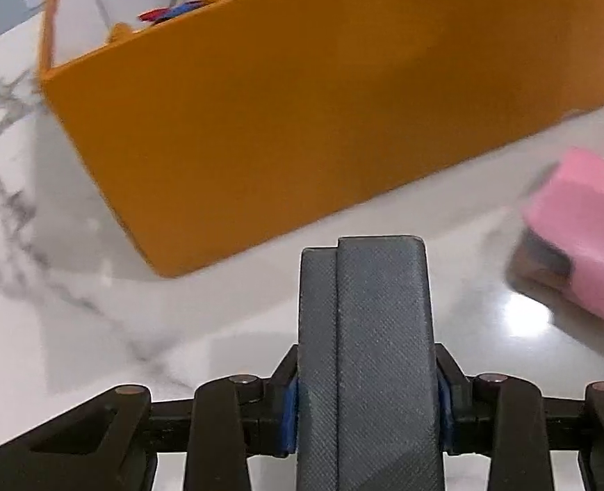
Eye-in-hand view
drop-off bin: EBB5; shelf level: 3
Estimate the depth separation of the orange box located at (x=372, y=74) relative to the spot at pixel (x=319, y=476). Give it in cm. ~8.6 centimetres
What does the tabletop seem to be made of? Marble, or something made to look like it
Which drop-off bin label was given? EBB5
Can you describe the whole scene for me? A dark grey textured object is held between the black jaws of a gripper above a shiny white surface with grey veins. Behind it is an open orange box with some colourful things inside, and a pink and dark object sits off to the right.
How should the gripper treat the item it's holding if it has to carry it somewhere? Keep a steady, moderate grip on both sides so it neither slips nor gets crushed.
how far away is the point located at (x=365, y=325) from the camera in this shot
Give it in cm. ~10.9 centimetres
